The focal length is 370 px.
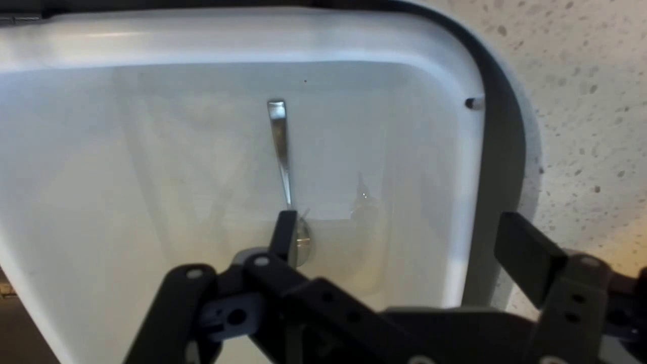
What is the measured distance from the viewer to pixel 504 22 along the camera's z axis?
14.3 cm

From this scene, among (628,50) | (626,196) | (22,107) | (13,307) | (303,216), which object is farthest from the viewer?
(13,307)

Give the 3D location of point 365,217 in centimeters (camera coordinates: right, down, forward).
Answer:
(4.5, 3.9, 42.3)

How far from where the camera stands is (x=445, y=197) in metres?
0.23

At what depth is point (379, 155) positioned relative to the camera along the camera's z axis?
1.258ft

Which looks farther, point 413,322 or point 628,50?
point 628,50

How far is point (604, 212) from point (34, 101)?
339 mm

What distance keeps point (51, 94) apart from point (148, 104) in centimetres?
11.0

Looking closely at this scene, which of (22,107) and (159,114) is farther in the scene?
(159,114)

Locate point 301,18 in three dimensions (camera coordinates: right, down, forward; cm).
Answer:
(-1.1, -7.1, 15.9)

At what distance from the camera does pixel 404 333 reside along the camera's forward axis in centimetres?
7.6

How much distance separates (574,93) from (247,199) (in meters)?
0.33

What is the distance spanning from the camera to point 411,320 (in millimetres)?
91

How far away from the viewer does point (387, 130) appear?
1.208 ft

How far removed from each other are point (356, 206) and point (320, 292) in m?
0.33

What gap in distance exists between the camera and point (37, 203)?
0.26 m

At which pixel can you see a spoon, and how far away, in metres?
(280, 146), 0.385 metres

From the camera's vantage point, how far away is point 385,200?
405 millimetres
